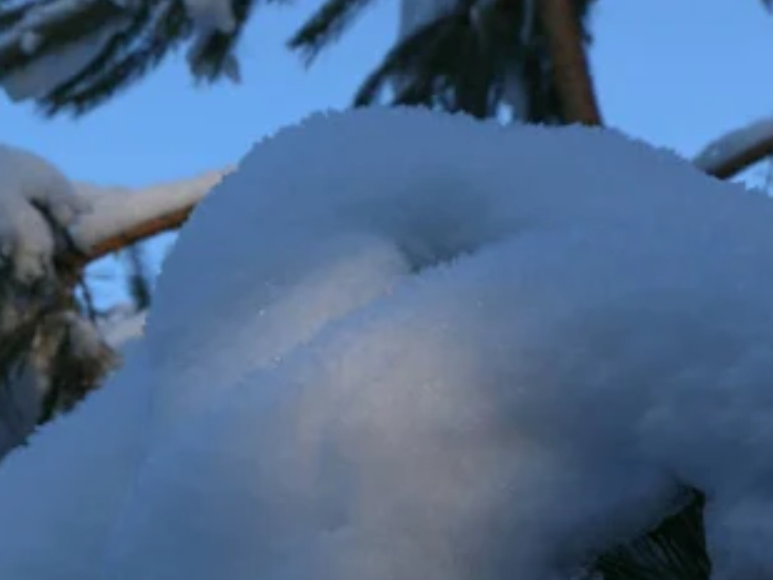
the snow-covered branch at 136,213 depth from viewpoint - 1.581 m
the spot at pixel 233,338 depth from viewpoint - 0.871 m
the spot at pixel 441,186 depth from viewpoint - 0.888 m
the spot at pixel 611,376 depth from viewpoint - 0.774 m
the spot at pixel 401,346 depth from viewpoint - 0.797 m
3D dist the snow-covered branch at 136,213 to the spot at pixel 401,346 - 0.811 m
